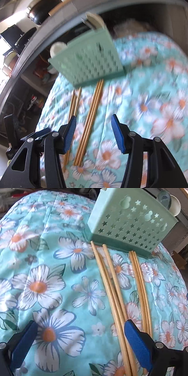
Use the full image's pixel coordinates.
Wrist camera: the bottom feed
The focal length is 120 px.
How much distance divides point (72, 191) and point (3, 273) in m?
0.719

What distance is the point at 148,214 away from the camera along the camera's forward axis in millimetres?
186

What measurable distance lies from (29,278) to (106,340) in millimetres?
118

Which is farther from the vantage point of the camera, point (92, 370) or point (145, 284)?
point (145, 284)

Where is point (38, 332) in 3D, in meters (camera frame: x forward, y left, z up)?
(0.099, 0.054, -0.049)

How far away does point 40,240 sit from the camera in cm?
15.8

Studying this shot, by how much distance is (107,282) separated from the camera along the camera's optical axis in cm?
17.2

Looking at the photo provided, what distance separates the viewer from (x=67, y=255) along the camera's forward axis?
16.9 centimetres

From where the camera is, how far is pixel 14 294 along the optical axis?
0.362 ft

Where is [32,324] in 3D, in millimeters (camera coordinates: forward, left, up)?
(92, 55, -38)

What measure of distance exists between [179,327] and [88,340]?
0.227m

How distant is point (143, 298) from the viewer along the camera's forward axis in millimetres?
193

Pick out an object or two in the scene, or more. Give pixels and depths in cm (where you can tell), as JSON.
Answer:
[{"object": "floral cloth", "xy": [46, 287], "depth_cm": 13.2}, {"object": "metal spoon", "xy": [163, 199]}, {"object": "mint-green holder", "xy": [130, 225], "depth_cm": 20.6}]

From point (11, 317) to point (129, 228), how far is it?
241mm

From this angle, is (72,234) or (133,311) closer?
(133,311)

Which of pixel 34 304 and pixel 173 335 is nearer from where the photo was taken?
pixel 34 304

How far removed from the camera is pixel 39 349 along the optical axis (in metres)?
0.089

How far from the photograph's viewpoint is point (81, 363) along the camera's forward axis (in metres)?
0.099
